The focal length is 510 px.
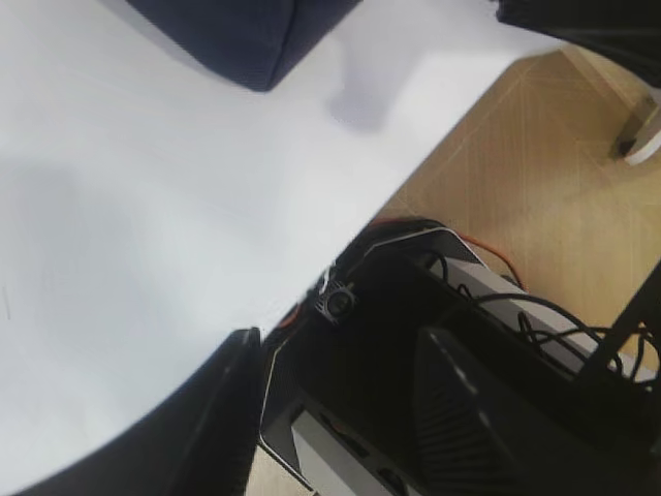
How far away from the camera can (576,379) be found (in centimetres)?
50.5

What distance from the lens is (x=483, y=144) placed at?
3.736 feet

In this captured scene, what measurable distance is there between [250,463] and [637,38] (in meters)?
0.186

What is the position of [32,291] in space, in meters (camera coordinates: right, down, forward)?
(-0.148, 0.030, 0.254)

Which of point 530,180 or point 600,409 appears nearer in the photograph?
point 600,409

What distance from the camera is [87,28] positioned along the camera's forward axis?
0.261m

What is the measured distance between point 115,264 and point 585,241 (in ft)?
3.933

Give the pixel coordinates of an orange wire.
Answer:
[501, 256]

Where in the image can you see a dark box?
(374, 357)

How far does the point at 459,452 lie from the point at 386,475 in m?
0.660

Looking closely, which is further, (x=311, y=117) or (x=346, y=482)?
(x=346, y=482)

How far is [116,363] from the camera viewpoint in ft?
0.862

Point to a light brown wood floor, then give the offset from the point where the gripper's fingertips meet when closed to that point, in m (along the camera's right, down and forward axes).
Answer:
(516, 146), offset (0.420, -0.229, 1.040)

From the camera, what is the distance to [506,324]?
694 mm

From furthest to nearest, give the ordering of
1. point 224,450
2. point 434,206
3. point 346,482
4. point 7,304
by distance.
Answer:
1. point 434,206
2. point 346,482
3. point 7,304
4. point 224,450

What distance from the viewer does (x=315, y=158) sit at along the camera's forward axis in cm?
28.7

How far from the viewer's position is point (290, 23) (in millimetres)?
201

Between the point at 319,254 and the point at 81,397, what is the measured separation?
142mm

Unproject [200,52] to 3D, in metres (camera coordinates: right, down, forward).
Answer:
(-0.063, -0.087, 0.247)

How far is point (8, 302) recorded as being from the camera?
0.252 m
